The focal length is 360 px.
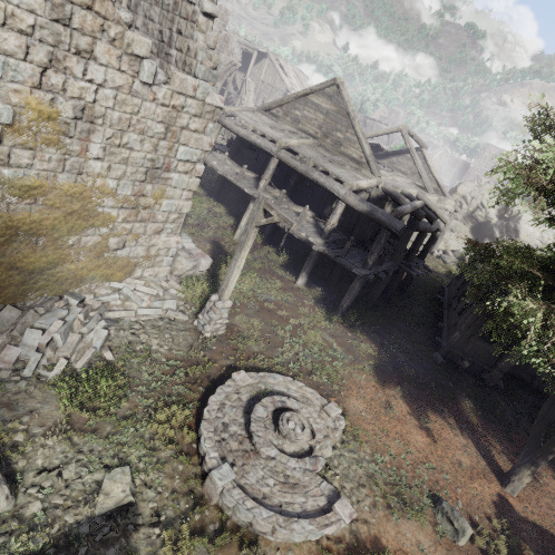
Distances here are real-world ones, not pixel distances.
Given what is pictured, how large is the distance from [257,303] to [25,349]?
7.51 meters

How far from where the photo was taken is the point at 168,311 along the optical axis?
11538 mm

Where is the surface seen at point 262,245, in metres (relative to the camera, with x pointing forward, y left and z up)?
(19.35, 0.76, 1.76)

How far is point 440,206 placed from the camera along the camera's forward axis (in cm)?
2438

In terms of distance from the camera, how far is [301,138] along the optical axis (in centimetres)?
1788

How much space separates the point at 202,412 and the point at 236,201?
47.9ft

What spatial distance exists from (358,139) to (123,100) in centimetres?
1156

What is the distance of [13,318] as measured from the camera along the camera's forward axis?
29.8 ft

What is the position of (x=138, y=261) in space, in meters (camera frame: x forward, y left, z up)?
(11.39, 4.29, 0.53)

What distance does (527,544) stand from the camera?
29.1ft

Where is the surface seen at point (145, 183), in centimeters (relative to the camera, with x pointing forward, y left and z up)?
(989, 357, 259)

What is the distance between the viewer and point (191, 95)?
30.2 ft

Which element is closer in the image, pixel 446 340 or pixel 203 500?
pixel 203 500

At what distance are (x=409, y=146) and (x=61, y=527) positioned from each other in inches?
1007

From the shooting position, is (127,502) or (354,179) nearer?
(127,502)

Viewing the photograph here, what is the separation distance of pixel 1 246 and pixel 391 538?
10876mm

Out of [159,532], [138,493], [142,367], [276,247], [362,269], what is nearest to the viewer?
[159,532]

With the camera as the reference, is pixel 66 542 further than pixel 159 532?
No

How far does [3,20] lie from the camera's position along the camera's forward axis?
6.21m

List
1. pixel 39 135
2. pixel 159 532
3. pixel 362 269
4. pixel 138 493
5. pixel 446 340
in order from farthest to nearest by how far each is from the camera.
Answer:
1. pixel 446 340
2. pixel 362 269
3. pixel 39 135
4. pixel 138 493
5. pixel 159 532

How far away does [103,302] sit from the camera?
35.6 ft

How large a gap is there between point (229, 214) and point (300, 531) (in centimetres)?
1694

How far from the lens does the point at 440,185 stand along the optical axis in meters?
27.2
